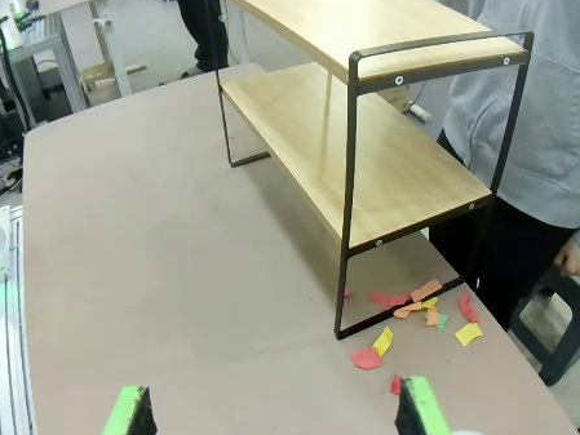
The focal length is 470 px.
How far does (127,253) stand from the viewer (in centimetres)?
69.5

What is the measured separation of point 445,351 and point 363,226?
0.19 metres

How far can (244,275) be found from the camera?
2.085 ft

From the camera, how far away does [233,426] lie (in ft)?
1.57

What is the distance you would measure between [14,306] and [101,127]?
446 millimetres

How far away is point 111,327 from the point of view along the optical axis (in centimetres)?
59.5

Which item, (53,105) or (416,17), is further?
(53,105)

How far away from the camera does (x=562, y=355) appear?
2.758 ft

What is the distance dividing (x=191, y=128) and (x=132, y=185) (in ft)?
0.61

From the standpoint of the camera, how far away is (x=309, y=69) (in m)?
0.71

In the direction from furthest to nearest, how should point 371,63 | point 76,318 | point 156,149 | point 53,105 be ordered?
1. point 53,105
2. point 156,149
3. point 76,318
4. point 371,63

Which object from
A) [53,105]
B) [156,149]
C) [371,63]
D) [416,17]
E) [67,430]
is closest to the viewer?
[371,63]

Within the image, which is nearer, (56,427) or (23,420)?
(56,427)

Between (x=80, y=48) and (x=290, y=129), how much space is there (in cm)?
292.4

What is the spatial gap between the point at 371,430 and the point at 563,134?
41.6 centimetres

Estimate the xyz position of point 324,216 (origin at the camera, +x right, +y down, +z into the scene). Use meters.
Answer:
(0.035, -0.002, 0.465)

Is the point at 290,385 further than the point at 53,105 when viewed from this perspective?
No

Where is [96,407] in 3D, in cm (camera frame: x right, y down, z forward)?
(-23.3, 23.0, 50.7)

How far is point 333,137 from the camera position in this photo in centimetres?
56.6

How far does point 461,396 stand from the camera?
46.9 cm

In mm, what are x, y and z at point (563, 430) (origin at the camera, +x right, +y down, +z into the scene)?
(306, 221, 417)

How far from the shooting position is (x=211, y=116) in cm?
95.0

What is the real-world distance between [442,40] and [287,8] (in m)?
0.17
